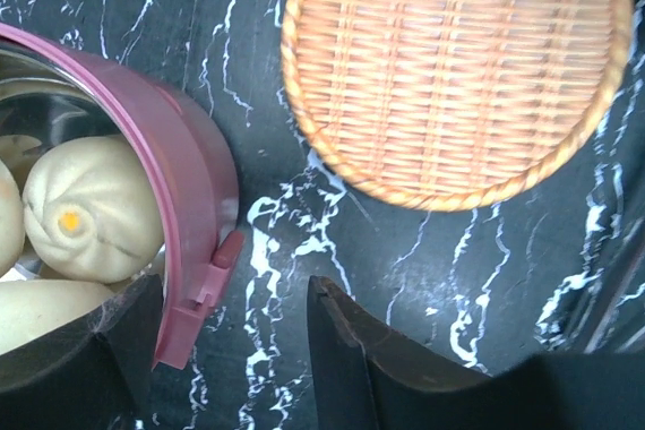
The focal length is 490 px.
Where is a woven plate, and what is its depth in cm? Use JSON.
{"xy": [457, 49], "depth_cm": 26.9}
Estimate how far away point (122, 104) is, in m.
0.148
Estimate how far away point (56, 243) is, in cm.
17.9
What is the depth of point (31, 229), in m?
0.182
